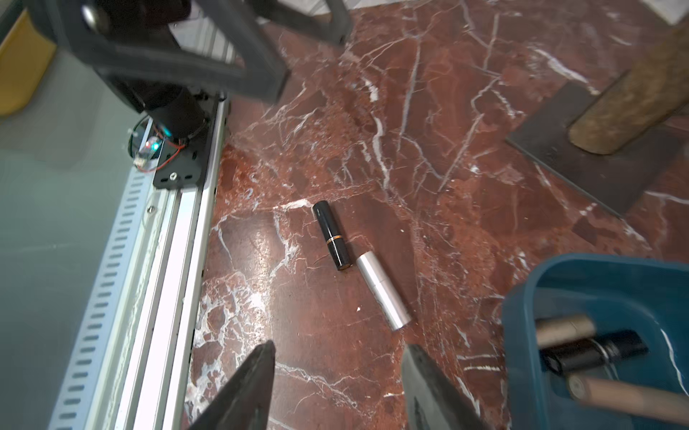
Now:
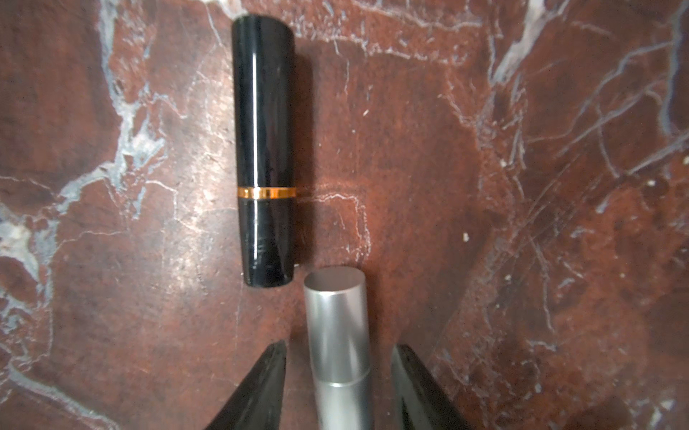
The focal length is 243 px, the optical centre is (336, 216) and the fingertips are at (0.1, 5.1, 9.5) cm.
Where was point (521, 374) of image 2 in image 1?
[455, 268]
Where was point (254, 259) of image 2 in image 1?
[338, 258]
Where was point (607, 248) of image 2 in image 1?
[449, 213]
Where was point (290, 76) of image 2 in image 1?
[330, 210]
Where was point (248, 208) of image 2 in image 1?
[331, 244]
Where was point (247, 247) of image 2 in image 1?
[335, 255]
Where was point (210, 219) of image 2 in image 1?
[319, 262]
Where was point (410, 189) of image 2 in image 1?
[376, 225]
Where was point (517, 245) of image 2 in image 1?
[420, 225]
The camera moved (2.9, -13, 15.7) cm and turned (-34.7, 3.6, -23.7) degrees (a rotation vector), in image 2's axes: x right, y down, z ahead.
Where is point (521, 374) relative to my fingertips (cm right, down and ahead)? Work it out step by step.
Match in image 1: (455, 268)
Lens distortion: small
With the camera's turn undone = (455, 268) rotated by (34.7, -3.6, 23.7) degrees = (437, 161)
Parallax in y = 161 - 374 = -213 px
Pixels from centre = 161 - 216 = -55 px
Depth = (focal length * move down - pixels from centre * move ahead) / parallax = (243 * (-13) - (-55) * 15.7) / (-213) = (-3159 - (-863.5)) / (-213) = -2295.5 / (-213) = 10.8 cm
Right of the camera ≈ 8.3 cm
Down from the camera ≈ 6.6 cm
From the fingertips = (right, down, depth) - fingertips = (8.3, 6.6, 10.8) - (0.1, 5.1, 9.5) = (8.2, 1.5, 1.3) cm
Between the fingers? no
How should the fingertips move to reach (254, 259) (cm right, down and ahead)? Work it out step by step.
Match in image 1: (338, 258)
Lens distortion: small
With the camera's turn undone = (338, 258) rotated by (34.7, -3.6, 23.7) degrees = (336, 101)
Parallax in y = 101 - 259 = -158 px
Pixels from centre = 101 - 216 = -115 px
Depth = (focal length * move down - pixels from centre * move ahead) / parallax = (243 * (-13) - (-115) * 15.7) / (-158) = (-3159 - (-1805.5)) / (-158) = -1353.5 / (-158) = 8.6 cm
Right of the camera = (x - centre x) * depth / focal length = (254 - 336) * 8.6 / 243 = -2.9 cm
Down from the camera = (y - centre y) * depth / focal length = (259 - 216) * 8.6 / 243 = 1.5 cm
From the fingertips = (right, down, depth) - fingertips = (-2.9, 1.5, 8.6) - (0.1, 5.1, 9.5) = (-3.0, -3.6, -0.9) cm
Between the fingers? no
